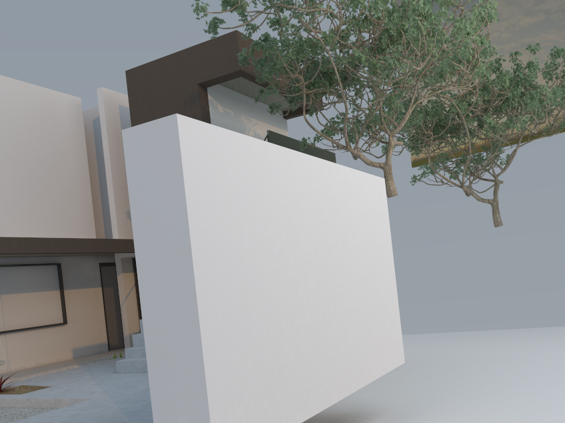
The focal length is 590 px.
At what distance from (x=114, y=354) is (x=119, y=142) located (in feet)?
15.9

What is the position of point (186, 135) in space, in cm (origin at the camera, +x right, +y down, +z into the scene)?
(-64, -50, 398)

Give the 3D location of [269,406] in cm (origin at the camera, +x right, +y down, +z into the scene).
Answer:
(-10, 148, 434)

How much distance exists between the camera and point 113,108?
43.8ft

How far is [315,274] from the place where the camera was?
5.41m

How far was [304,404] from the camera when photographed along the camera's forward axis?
4843mm

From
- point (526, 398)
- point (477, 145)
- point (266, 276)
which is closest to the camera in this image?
point (266, 276)

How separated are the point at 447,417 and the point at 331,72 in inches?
234

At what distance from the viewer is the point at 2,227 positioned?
11.2 metres

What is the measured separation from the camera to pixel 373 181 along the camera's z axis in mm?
7217

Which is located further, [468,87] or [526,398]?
[468,87]

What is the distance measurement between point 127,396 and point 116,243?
5.20 m

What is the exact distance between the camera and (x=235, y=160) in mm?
4478

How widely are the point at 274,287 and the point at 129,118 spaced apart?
397 inches

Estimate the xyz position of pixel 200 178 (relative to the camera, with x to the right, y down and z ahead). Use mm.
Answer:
(-555, -222, 4042)

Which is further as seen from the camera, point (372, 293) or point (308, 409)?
point (372, 293)

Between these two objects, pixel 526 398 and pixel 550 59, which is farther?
pixel 550 59

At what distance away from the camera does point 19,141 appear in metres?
12.0

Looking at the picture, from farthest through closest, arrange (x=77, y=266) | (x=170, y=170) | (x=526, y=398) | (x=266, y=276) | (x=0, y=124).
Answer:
(x=77, y=266), (x=0, y=124), (x=526, y=398), (x=266, y=276), (x=170, y=170)

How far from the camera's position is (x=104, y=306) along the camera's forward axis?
1318 cm

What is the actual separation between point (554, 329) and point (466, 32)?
8.38 meters

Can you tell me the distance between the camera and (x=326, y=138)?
377 inches

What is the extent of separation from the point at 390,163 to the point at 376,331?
3.73 metres
